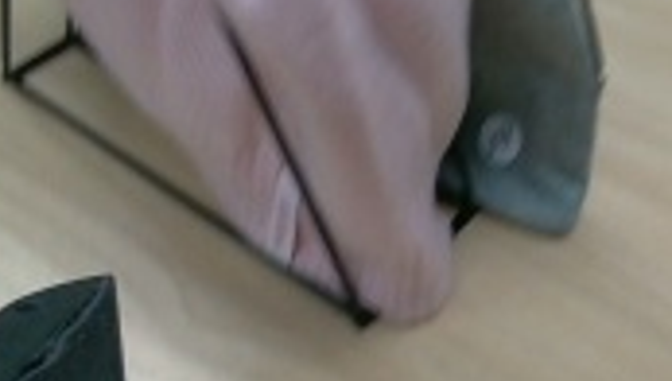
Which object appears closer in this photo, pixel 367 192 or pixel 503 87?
pixel 367 192

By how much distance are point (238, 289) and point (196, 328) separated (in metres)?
0.020

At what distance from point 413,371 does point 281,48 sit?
0.353ft

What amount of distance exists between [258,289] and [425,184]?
0.227 ft

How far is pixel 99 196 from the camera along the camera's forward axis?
1.037ft

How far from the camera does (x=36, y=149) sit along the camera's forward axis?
33.3cm

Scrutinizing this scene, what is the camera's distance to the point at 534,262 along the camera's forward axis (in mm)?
291

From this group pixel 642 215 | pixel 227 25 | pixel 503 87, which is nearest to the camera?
pixel 227 25

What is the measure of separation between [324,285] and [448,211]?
0.186 feet

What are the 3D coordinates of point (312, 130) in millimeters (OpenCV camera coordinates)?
(-6, -16, 240)

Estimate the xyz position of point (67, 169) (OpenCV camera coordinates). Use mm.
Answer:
(-100, -7, 327)

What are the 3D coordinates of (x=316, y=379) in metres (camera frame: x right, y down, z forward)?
(-0.006, 0.059, 0.262)

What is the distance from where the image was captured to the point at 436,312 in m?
0.278

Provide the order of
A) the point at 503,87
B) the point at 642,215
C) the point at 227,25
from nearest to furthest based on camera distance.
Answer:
the point at 227,25 → the point at 503,87 → the point at 642,215

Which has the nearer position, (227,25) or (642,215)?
(227,25)

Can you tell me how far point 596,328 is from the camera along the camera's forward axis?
0.272 m

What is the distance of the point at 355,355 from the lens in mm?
267

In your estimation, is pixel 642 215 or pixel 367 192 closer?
pixel 367 192

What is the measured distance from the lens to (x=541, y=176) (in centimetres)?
29.3

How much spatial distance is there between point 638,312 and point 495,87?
9.0 cm

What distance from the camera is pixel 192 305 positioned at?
0.925ft

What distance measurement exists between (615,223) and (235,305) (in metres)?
0.140

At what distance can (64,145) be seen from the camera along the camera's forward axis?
33.4 cm
